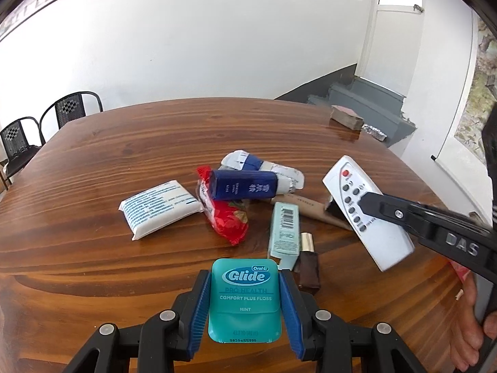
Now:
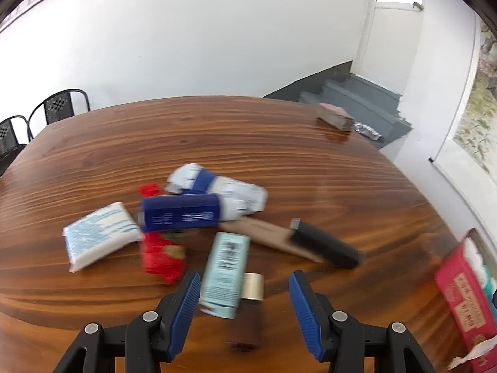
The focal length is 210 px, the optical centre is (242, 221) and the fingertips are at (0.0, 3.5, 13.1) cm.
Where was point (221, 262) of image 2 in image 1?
[283, 223]
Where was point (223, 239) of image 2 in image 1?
[280, 207]
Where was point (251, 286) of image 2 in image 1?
[308, 242]
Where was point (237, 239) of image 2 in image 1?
[291, 207]
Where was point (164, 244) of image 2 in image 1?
[232, 210]
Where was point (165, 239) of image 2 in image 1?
[231, 206]
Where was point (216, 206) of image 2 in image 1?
[274, 180]
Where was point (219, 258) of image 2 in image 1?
[281, 220]
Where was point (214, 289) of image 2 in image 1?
[281, 242]
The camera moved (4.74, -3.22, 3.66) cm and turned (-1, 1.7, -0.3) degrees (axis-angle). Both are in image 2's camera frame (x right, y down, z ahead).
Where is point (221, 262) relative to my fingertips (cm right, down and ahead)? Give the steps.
In image 1: (283, 223)
Lens distortion: small
Without the rotation = (283, 223) rotated by (1, -1.7, 0.3) degrees = (277, 220)
Shift in x = 277 - 221 = 56 px
Pixels from centre = 277 - 242 = 35 px
Depth = (focal length · move right - pixels from centre · move ahead) / shift = (210 · 4.74 - 35 · 3.66) / 56 = (995.4 - 128.1) / 56 = 867.3 / 56 = 15.5 cm
Right of the camera = (x - centre x) · depth / focal length = (221 - 242) · 15.5 / 210 = -1.6 cm
Down from the camera = (y - centre y) · depth / focal length = (262 - 221) · 15.5 / 210 = 3.0 cm
From the fingertips = (right, down, depth) - fingertips = (-1.6, 3.0, 15.5) - (0.0, 3.5, 13.1) = (-1.6, -0.5, 2.4) cm
If I closed now, would that point be between the fingertips? no
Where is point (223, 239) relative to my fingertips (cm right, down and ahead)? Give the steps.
In image 1: (280, 207)
Lens distortion: small
Without the rotation = (280, 207) rotated by (1, -1.7, 0.3) degrees = (274, 204)
Shift in x = 274 - 223 = 51 px
Pixels from centre = 274 - 242 = 32 px
Depth = (focal length · move right - pixels from centre · move ahead) / shift = (210 · 4.74 - 32 · 3.66) / 51 = (995.4 - 117.12) / 51 = 878.28 / 51 = 17.2 cm
Right of the camera = (x - centre x) · depth / focal length = (223 - 242) · 17.2 / 210 = -1.6 cm
Down from the camera = (y - centre y) · depth / focal length = (239 - 221) · 17.2 / 210 = 1.5 cm
From the fingertips = (right, down, depth) - fingertips = (-1.6, 1.5, 17.2) - (0.0, 3.5, 13.1) = (-1.6, -2.0, 4.1) cm
If I closed now, would that point be between the fingertips? no
